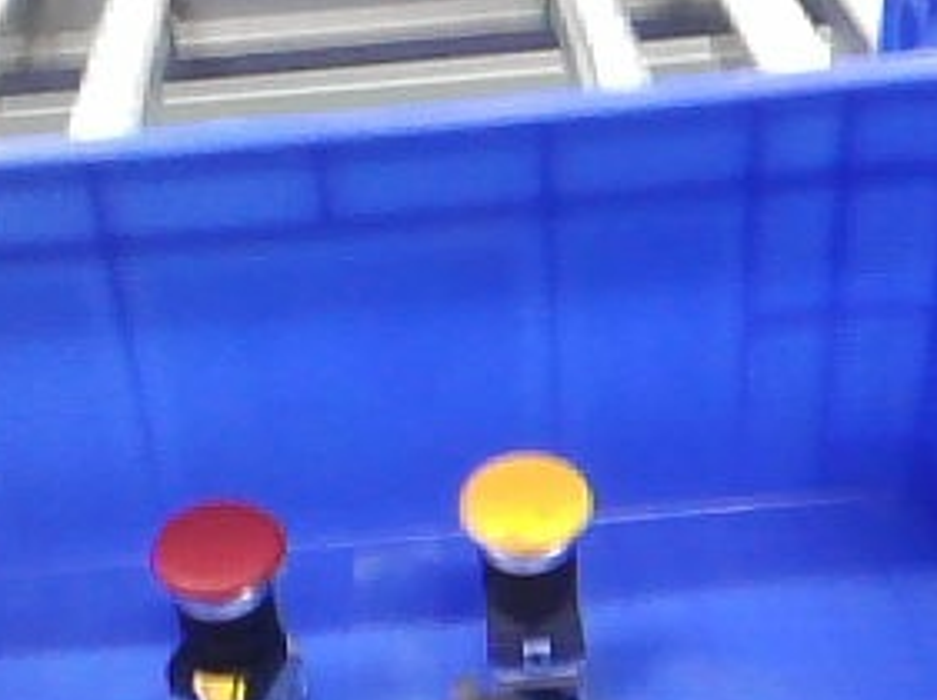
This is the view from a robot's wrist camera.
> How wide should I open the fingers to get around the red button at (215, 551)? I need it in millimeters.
37 mm.
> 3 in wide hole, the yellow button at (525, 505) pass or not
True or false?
True.
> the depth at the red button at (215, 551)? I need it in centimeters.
46.5 cm.
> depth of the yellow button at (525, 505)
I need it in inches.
18.4 in.
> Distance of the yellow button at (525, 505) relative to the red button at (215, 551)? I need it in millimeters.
90 mm.
